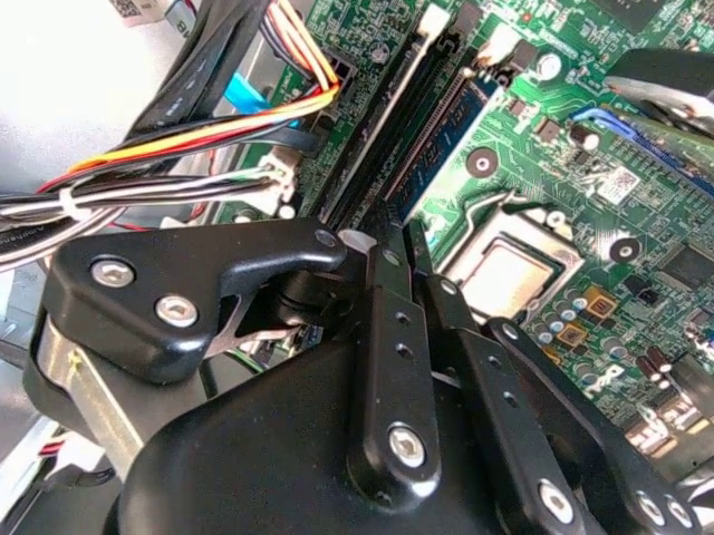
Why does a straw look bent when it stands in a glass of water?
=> Light changes direction as it passes between water and air, which is called refraction.
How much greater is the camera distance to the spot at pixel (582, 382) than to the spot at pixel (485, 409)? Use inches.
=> Depth difference is 5.4 inches.
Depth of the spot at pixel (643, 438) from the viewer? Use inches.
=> 9.2 inches.
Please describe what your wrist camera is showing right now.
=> A black multi-fingered robotic hand is reaching over a green circuit board inside a computer. The board has memory slots, a processor with a shiny metal top and many small components. Bundles of colourful cables run along the left side.
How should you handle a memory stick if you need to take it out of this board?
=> Release the end clips, then hold it by its edges.
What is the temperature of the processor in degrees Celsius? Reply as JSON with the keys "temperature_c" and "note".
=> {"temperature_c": null, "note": "The processor's temperature can't be told from a photo."}
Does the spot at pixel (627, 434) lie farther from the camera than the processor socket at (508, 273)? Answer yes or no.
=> yes
